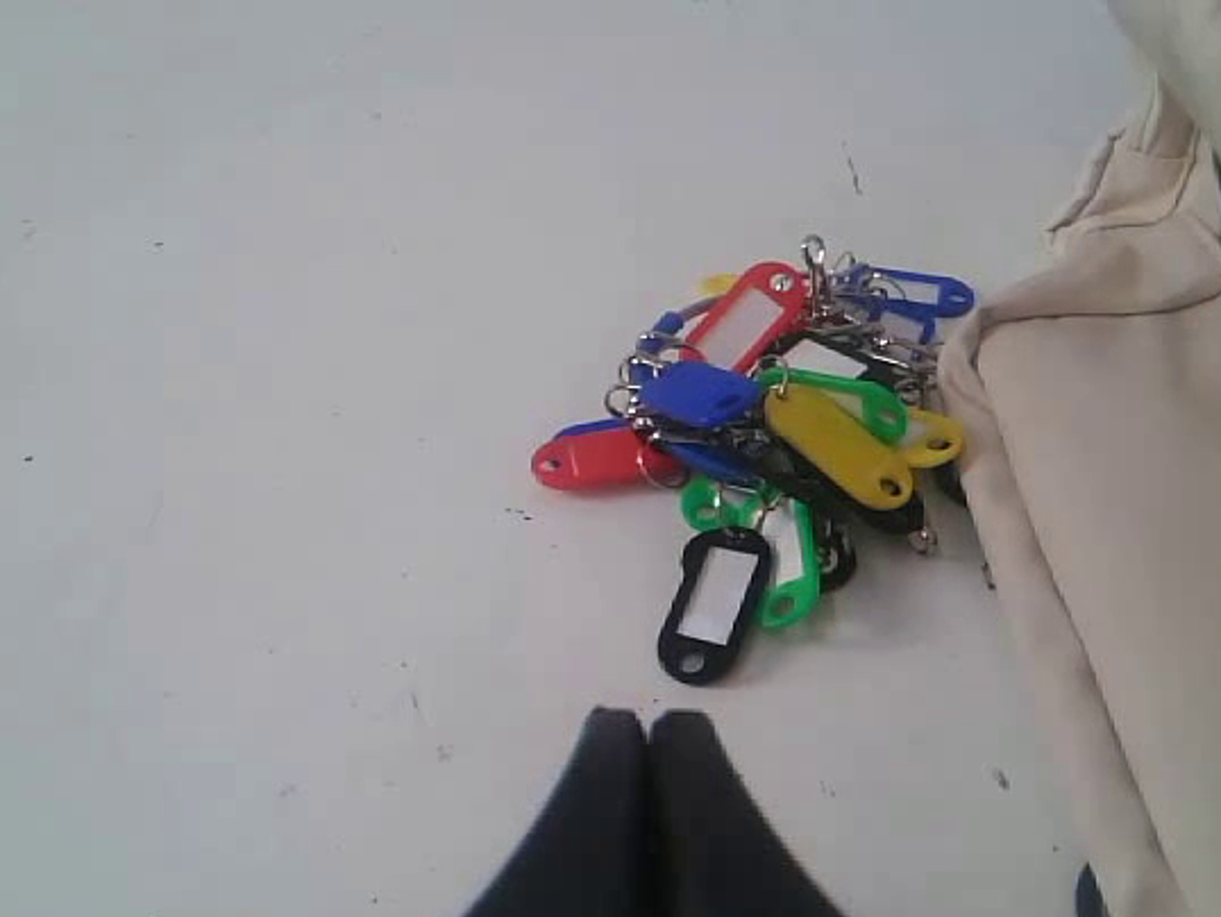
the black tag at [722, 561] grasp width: 2.0 cm
